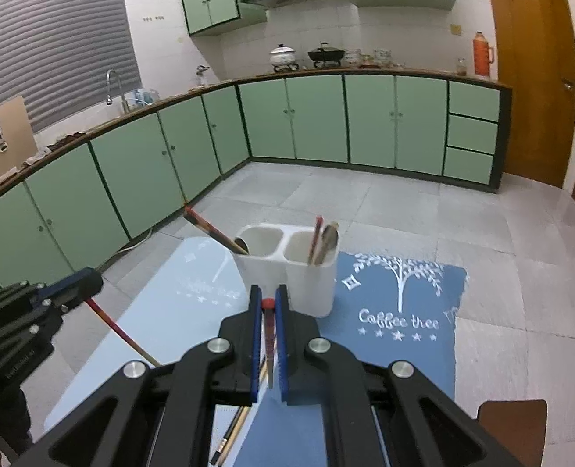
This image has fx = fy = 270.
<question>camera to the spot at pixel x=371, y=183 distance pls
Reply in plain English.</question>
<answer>The range from the camera to the spot at pixel x=371, y=183 is 1.827m.</answer>
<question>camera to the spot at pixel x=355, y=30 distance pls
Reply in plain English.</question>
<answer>The range from the camera to the spot at pixel x=355, y=30 is 1.751m.</answer>
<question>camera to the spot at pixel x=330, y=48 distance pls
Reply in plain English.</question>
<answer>The range from the camera to the spot at pixel x=330, y=48 is 1.717m.</answer>
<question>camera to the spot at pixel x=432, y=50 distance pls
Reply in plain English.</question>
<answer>The range from the camera to the spot at pixel x=432, y=50 is 1.553m.</answer>
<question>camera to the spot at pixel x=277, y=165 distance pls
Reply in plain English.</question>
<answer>The range from the camera to the spot at pixel x=277, y=165 is 2.288m.</answer>
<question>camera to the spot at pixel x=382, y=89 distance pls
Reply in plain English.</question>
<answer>The range from the camera to the spot at pixel x=382, y=89 is 1.547m.</answer>
